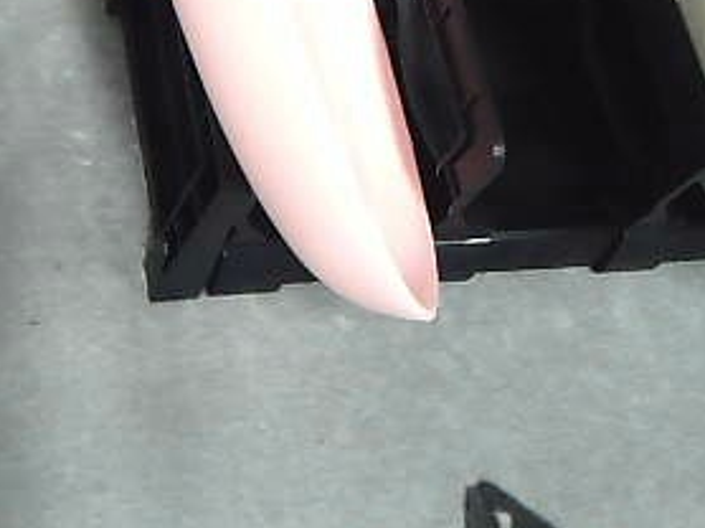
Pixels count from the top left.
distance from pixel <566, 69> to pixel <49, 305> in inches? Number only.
8.2
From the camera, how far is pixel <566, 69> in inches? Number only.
16.9
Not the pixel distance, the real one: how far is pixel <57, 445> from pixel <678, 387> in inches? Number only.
8.3
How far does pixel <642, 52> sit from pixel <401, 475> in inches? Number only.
6.4
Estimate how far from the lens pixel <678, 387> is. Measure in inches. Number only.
16.1
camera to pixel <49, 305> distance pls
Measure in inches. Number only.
13.3
